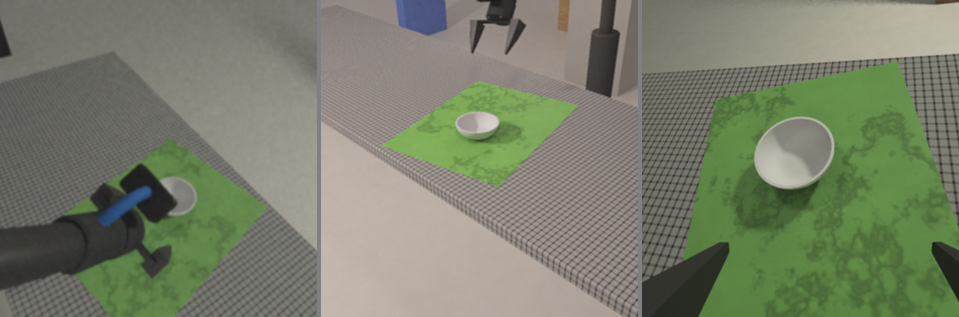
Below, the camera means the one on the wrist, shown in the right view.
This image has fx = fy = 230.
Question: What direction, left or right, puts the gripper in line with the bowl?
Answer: Left.

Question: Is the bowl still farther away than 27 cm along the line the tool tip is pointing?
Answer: No.

